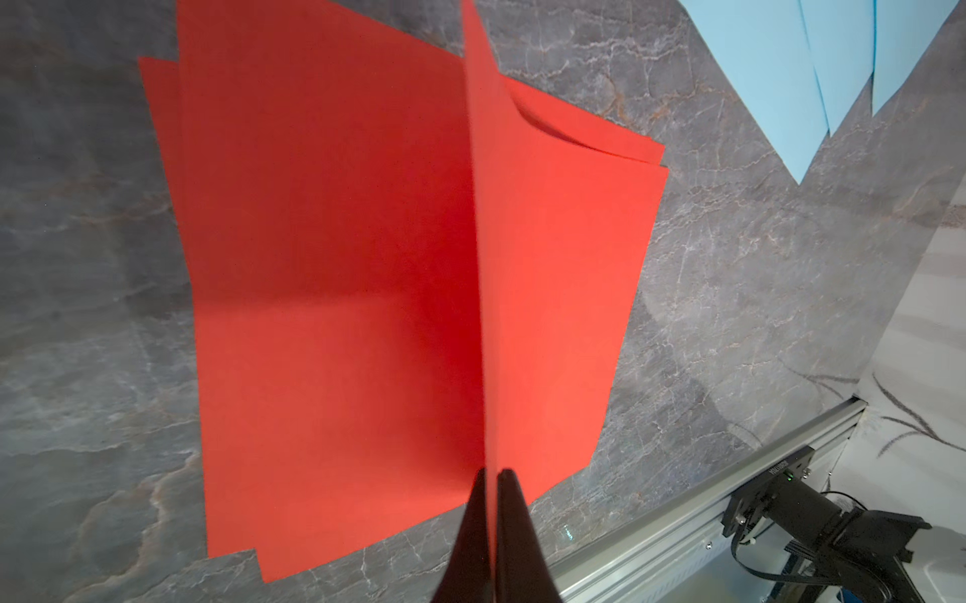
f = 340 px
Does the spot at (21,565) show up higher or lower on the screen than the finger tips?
Lower.
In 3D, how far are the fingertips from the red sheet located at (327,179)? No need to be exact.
0.10 meters.
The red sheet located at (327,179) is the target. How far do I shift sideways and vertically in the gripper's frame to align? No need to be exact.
0.05 meters to the left / 0.07 meters up.
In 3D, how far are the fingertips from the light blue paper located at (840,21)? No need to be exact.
0.33 meters.
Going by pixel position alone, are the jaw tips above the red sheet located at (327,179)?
No.
